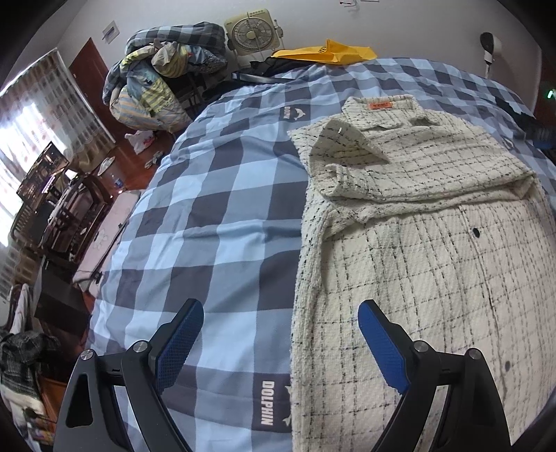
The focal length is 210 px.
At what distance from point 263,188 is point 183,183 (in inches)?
7.90

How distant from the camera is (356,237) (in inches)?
9.66

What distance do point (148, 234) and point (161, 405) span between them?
407 millimetres

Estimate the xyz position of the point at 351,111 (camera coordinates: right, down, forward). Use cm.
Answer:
(15.2, -27.9, 38.6)

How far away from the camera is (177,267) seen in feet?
1.01

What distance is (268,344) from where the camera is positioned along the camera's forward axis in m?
0.22

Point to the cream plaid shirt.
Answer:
(417, 278)

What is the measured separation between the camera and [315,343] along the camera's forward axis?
202 millimetres

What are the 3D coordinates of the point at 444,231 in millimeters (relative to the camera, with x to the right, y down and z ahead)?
(213, -12, 221)

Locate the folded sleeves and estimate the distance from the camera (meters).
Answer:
(399, 173), 0.274 meters

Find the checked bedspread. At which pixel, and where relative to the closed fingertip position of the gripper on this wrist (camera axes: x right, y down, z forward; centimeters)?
[215, 222], offset (-10.6, -6.4, 20.4)

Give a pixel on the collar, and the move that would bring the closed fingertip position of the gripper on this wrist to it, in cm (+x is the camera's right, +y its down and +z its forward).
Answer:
(382,111), offset (22.7, -32.6, 24.9)

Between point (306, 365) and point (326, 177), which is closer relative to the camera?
point (306, 365)

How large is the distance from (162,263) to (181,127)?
1256 mm

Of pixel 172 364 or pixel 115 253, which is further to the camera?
pixel 115 253

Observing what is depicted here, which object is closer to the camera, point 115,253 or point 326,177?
point 326,177

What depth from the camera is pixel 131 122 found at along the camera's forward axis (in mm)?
991

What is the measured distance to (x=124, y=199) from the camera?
132.2 centimetres

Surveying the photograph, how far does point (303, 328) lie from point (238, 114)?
56.8 cm

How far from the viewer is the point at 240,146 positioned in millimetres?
425

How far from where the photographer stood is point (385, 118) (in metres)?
0.35
